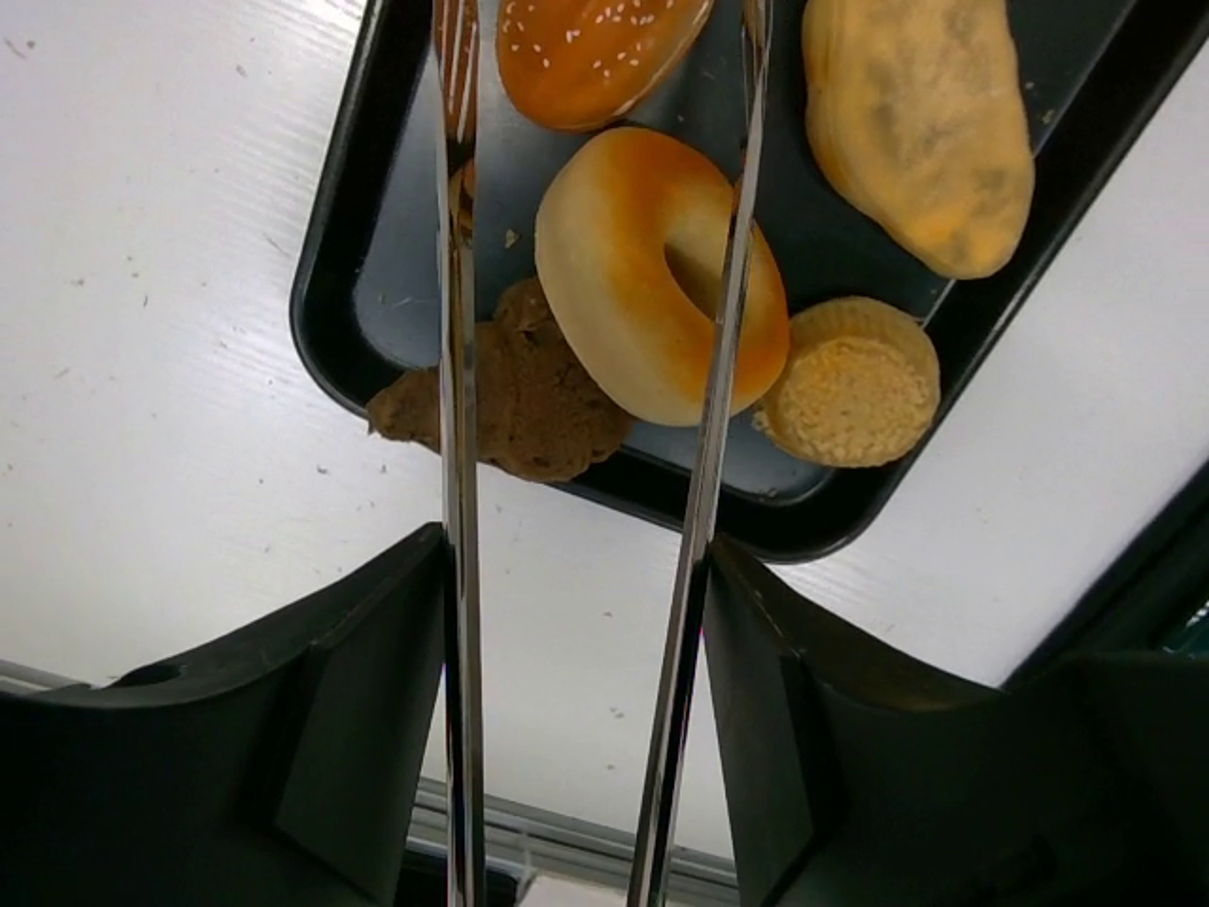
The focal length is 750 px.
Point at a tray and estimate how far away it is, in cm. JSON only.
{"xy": [1102, 61], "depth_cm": 24.9}
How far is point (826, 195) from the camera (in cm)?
26.7
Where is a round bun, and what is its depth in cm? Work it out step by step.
Location: (580, 61)
Edge pixels: (499, 65), (673, 65)
Apparent span = 673 - 499 = 174 px
Real span: about 5.1 cm
Distance from the camera = focal length * real span / apparent span = 750 * 5.1 / 174 = 22.0 cm
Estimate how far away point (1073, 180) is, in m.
0.251
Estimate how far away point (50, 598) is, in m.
0.334
